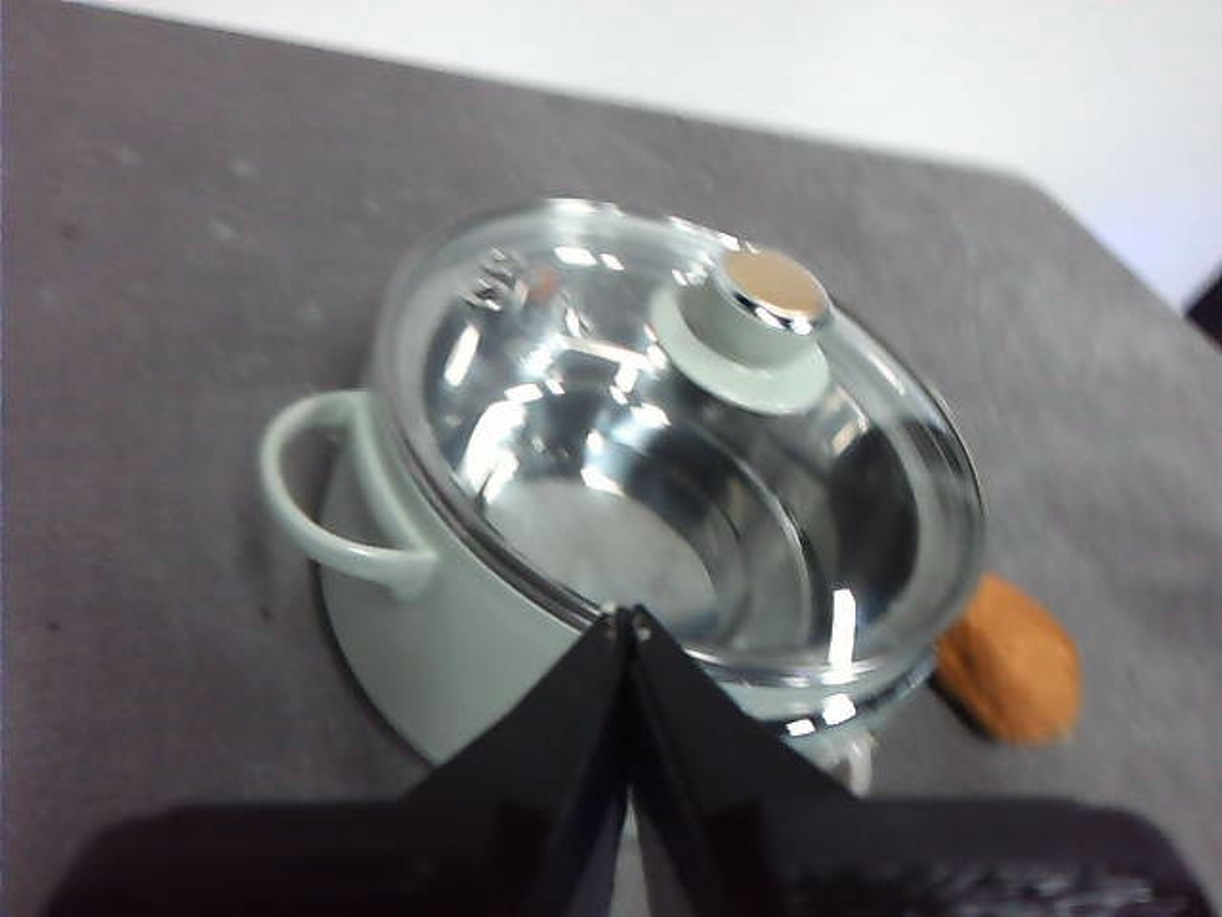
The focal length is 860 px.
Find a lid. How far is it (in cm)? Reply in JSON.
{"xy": [579, 428], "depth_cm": 43.7}
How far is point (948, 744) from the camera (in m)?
0.44
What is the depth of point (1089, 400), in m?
0.73
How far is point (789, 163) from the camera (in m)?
0.85
